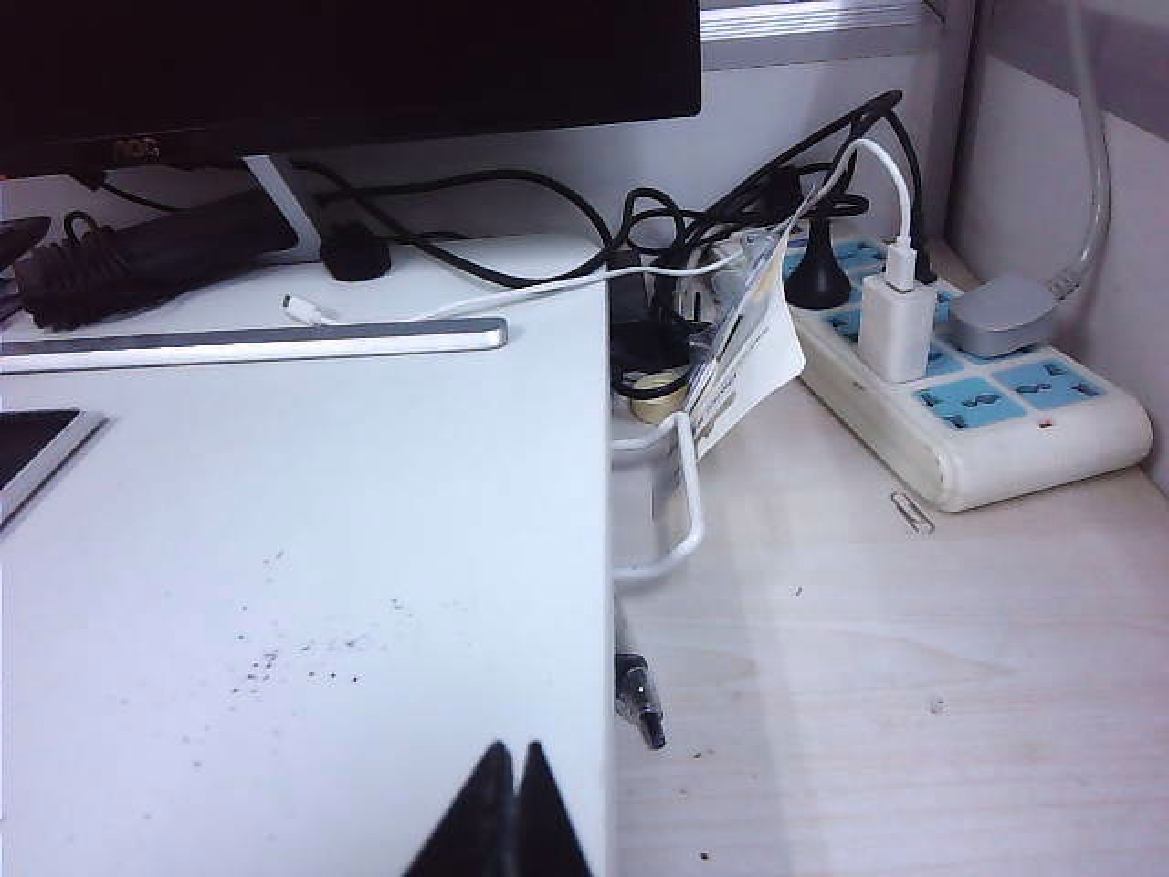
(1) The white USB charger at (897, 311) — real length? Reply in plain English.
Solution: close to 2.5 inches
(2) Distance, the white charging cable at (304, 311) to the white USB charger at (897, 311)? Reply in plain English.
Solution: Roughly 11.2 inches.
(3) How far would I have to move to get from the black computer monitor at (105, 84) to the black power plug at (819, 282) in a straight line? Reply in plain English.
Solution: Around 14.2 inches, point to point.
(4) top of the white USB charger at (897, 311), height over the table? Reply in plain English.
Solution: Its top is 3.3 inches up.
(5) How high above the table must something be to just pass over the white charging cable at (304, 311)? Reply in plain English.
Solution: Its top is 2.7 inches up.
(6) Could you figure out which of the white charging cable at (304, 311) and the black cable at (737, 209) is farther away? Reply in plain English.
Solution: the black cable
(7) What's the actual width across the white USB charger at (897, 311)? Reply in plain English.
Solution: Looks like 1.2 inches.
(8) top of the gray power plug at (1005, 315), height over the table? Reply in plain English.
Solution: It reaches 2.1 inches.
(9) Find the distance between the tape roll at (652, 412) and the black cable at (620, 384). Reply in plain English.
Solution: It comes to 0.9 inches.
